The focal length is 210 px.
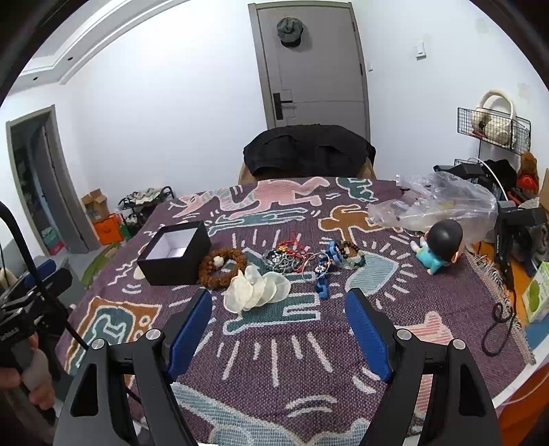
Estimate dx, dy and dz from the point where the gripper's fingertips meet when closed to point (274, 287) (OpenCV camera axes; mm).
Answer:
(-6, 36, 165)

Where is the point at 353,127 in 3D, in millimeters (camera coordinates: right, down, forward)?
(657, -945, 1580)

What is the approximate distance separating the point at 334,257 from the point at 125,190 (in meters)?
2.42

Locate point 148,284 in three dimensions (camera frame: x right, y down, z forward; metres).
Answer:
(-0.249, 0.092, 0.344)

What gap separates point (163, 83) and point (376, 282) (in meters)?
2.12

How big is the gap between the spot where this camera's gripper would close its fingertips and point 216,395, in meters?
0.16

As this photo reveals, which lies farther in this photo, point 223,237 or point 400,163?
point 400,163

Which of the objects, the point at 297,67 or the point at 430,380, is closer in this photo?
the point at 430,380

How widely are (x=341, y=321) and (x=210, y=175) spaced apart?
1.87 m

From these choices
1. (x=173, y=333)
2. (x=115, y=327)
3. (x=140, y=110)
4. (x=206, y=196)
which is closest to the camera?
(x=173, y=333)

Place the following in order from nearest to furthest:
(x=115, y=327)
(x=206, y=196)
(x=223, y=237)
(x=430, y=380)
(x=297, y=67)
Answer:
(x=430, y=380) → (x=115, y=327) → (x=223, y=237) → (x=206, y=196) → (x=297, y=67)

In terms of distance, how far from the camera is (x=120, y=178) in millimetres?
1791

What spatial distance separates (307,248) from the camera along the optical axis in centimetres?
37.6

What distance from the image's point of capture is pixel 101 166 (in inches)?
66.33

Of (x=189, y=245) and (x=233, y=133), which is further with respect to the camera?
(x=233, y=133)

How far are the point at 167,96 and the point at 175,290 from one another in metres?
1.89

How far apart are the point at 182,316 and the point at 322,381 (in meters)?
0.18

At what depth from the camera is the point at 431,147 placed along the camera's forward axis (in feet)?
2.66

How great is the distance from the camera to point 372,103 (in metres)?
1.36

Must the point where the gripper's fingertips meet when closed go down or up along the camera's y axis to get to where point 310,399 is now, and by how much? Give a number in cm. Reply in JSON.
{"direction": "down", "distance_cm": 12.8}

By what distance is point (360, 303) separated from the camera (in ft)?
0.31

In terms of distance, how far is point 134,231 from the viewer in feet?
6.33

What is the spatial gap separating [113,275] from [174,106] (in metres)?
1.74

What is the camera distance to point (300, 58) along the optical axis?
125.2 cm

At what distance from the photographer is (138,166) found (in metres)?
1.73

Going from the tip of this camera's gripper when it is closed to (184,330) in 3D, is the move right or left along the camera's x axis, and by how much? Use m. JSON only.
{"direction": "left", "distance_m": 0.040}

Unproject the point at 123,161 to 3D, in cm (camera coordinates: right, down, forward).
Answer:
(-163.0, -78.9, 168.4)
